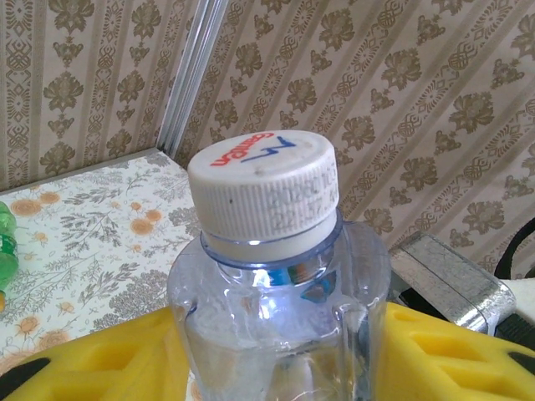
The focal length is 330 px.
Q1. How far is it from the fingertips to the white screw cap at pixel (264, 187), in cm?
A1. Roughly 4.6 centimetres.

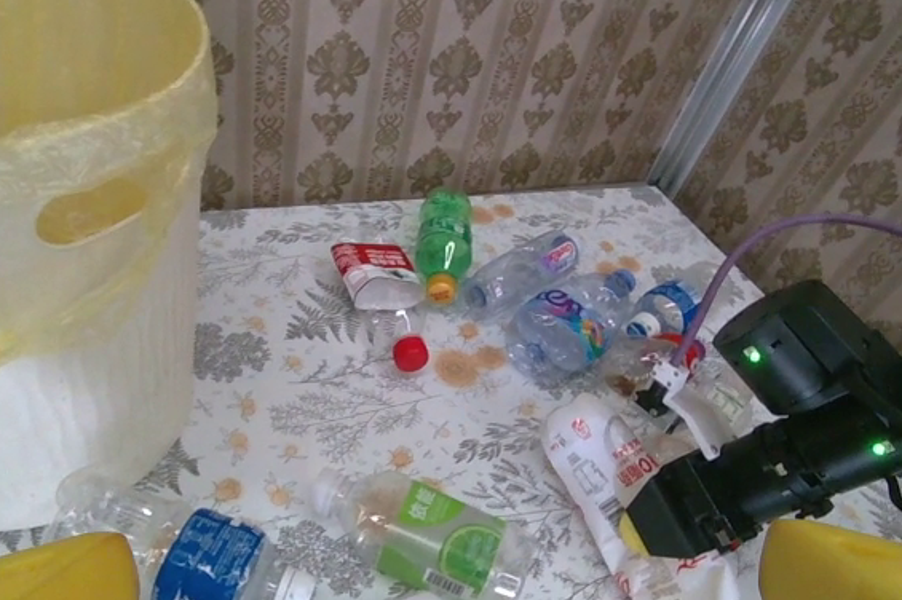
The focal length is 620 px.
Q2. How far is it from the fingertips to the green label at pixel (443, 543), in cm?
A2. Roughly 34.0 centimetres.

